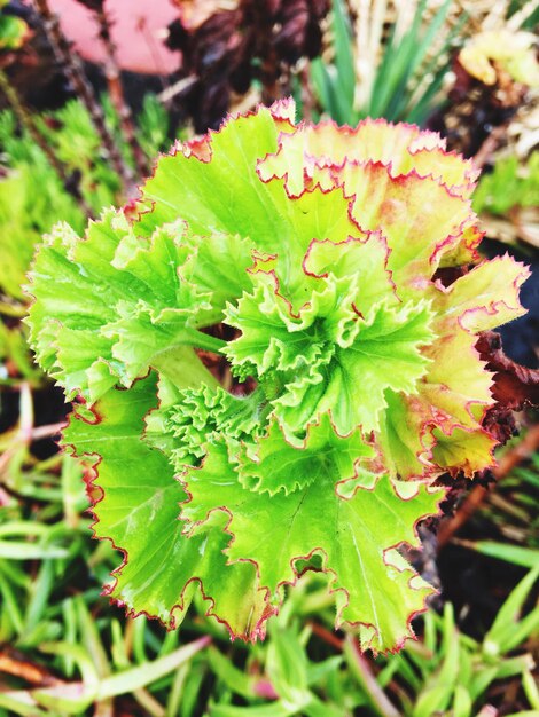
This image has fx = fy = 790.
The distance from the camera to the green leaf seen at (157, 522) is 26 cm.
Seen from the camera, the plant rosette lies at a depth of 24 cm.
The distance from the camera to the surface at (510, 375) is 26 cm.
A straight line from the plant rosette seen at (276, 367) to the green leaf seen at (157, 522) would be 7 cm long.
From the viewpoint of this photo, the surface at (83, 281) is 25 cm away.
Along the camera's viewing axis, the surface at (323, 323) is 24 cm out.
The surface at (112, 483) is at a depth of 25 cm.
